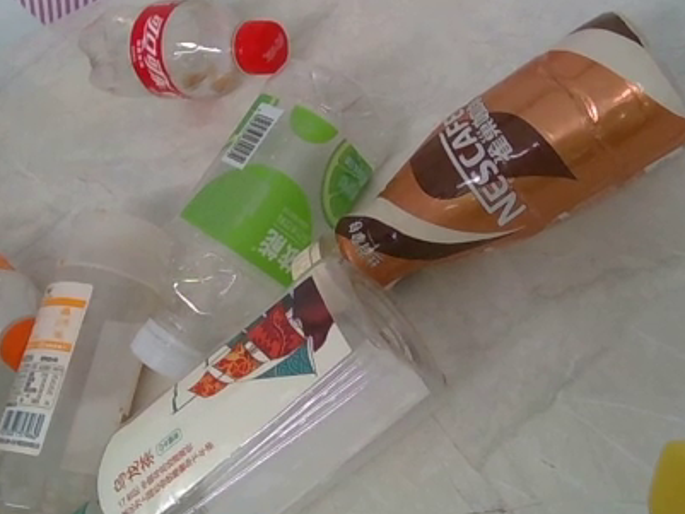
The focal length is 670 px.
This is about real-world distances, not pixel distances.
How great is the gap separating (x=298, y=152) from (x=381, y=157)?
2.13 inches

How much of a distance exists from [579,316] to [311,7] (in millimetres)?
271

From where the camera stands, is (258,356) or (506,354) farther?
(506,354)

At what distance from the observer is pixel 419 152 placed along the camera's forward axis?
0.266 metres

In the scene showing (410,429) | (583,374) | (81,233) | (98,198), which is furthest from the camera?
(98,198)

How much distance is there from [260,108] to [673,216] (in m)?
0.181

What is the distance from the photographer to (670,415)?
0.760ft

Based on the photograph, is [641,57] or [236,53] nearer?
[641,57]

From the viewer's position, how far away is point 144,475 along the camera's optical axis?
24.5 cm

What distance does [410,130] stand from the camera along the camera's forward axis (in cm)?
34.1

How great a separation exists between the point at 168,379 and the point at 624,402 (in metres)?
0.216

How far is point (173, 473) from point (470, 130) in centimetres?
16.5

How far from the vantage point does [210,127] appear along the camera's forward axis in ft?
1.386

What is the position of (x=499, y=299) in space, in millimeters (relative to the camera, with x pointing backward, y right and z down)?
(-278, 64, 17)

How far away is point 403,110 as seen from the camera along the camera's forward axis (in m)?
0.349

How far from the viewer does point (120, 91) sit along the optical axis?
44.4 cm

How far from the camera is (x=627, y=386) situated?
24.2 cm

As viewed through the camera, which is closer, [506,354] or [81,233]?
[506,354]

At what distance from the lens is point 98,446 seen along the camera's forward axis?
0.311 m

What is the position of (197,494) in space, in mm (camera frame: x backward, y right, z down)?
(-237, -51, 83)

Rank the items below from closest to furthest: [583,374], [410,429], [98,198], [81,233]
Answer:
[583,374], [410,429], [81,233], [98,198]

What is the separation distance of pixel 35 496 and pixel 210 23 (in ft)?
0.879

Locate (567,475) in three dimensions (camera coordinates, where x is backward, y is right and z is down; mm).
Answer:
(-239, 78, 75)
